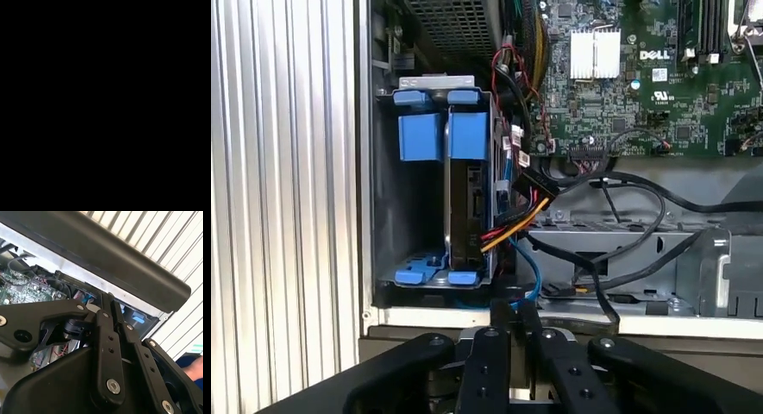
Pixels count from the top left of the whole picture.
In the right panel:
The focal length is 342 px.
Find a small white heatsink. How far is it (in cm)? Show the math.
Location: (594, 53)
Opposite edges: (570, 53), (620, 53)
Size in pixels = 620 - 570 = 50 px
True size ≈ 4.5 cm
Distance = focal length · true size / size in pixels = 342 · 4.5 / 50 = 30.8 cm
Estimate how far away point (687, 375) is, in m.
0.088
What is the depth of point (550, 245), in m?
0.242
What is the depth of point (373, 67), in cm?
20.0
